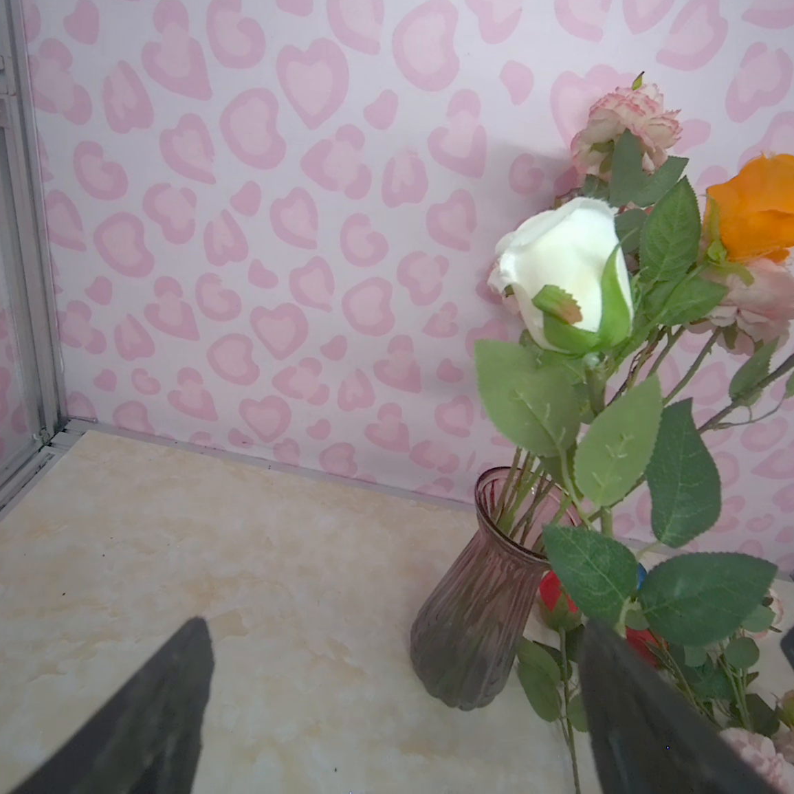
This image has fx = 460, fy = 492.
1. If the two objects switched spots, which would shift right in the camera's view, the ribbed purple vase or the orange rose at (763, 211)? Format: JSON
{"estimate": "the ribbed purple vase"}
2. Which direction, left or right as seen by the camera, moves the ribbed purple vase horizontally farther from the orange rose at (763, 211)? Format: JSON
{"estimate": "left"}
